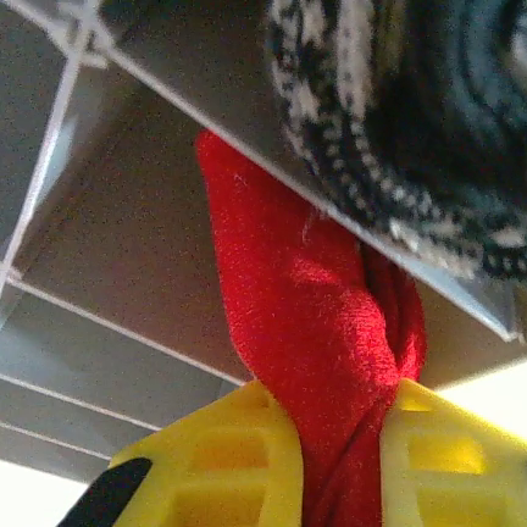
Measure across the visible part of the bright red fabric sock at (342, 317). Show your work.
Real span ≈ 3.6 cm
Edge pixels: (233, 342), (418, 301)
Span in pixels = √((418 - 233)² + (342 - 301)²) = 189 px
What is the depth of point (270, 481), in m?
0.062
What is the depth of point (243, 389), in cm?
8.3
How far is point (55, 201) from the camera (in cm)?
8.9
